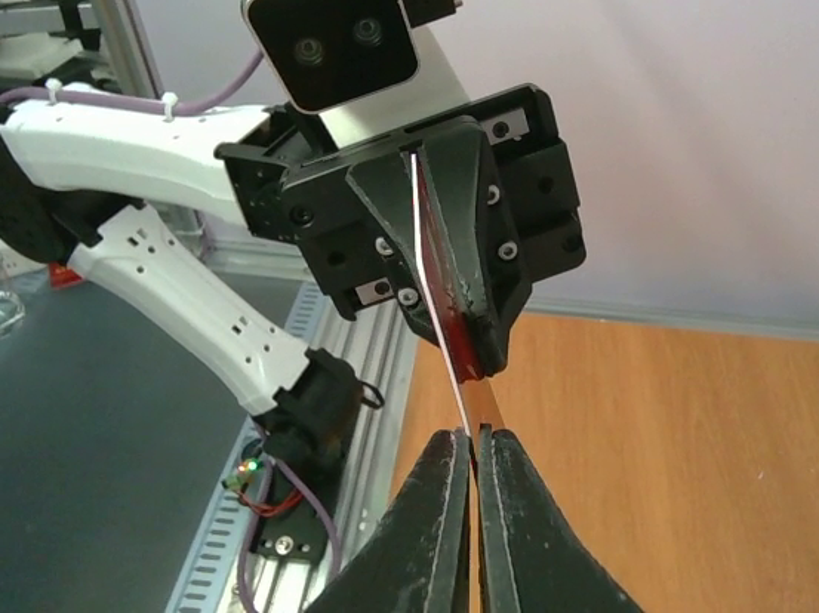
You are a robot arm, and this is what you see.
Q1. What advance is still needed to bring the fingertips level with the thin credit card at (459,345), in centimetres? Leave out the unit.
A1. 3.9

